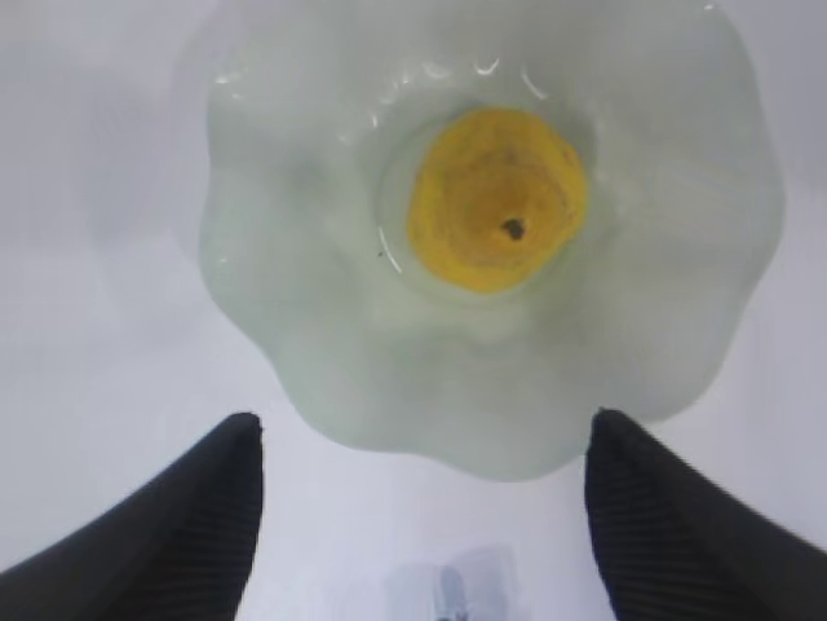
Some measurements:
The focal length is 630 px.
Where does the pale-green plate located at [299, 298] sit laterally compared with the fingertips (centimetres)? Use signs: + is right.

-5.6

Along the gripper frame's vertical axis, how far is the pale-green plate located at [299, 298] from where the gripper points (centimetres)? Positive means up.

-3.6

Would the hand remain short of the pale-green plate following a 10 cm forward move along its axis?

Yes.

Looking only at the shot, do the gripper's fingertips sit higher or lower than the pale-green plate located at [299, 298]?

Lower.

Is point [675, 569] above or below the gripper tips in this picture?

Below.

